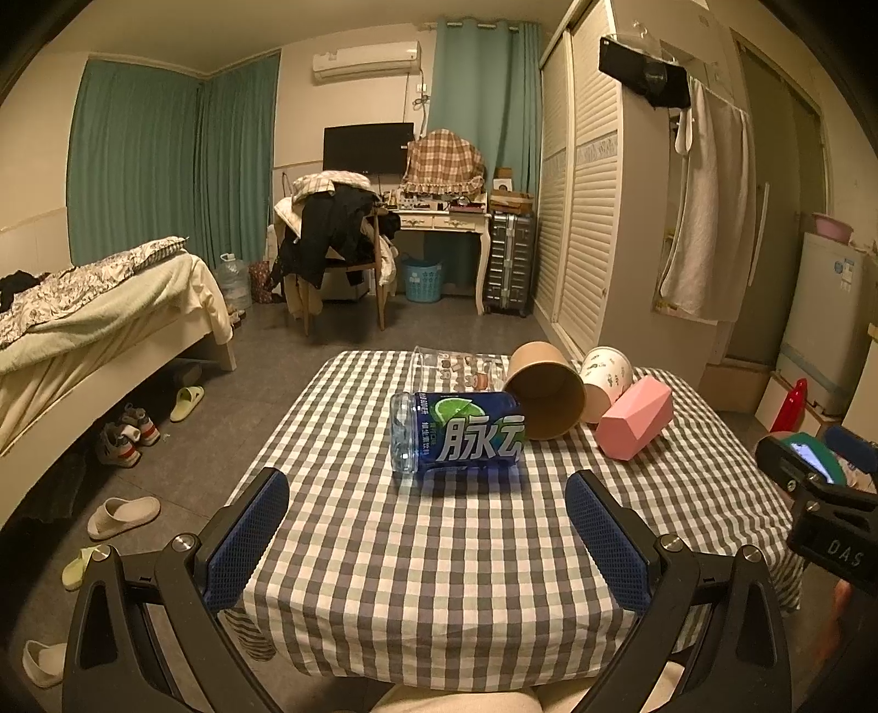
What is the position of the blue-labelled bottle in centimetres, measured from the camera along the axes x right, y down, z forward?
(0.6, 4.2, 26.1)

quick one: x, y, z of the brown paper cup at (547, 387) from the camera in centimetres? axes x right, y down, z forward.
(13.4, 1.3, 35.9)

